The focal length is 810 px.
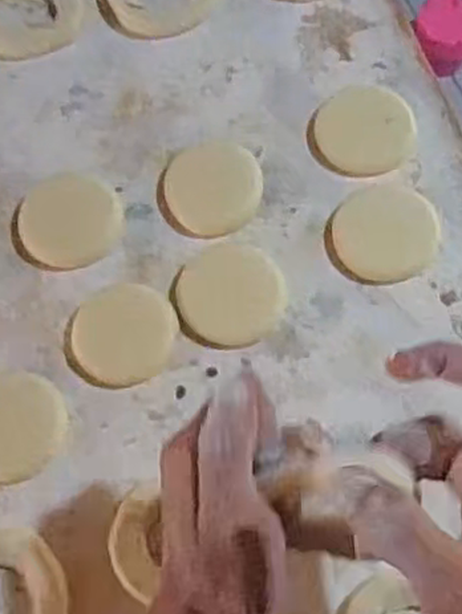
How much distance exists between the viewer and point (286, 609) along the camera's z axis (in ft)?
1.486

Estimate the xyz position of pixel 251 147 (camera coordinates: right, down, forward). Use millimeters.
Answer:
(14, -108, 547)

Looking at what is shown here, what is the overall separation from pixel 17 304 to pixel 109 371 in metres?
0.078

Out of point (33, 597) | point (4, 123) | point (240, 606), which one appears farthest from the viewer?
point (4, 123)

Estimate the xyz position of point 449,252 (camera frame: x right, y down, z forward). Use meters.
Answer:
(0.140, -0.035, 0.510)

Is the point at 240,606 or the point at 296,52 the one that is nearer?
the point at 240,606

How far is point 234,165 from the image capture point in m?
0.542

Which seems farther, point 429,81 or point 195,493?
point 429,81

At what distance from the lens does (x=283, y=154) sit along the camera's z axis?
545 millimetres

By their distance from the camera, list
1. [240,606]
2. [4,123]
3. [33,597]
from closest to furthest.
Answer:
[240,606] < [33,597] < [4,123]

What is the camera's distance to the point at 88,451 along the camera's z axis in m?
0.481

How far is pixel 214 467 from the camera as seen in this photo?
0.336m

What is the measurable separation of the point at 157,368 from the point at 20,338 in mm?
88

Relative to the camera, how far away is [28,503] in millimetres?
474

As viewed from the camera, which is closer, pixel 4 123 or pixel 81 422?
pixel 81 422

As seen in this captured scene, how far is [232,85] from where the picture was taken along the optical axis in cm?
56.6

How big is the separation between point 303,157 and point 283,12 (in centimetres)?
12.5

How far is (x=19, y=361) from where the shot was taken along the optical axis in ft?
1.652

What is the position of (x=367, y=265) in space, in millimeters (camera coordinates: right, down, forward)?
(87, -26, 513)

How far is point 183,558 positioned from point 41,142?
1.076ft

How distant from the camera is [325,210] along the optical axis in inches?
20.81

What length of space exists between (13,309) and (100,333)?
59 millimetres
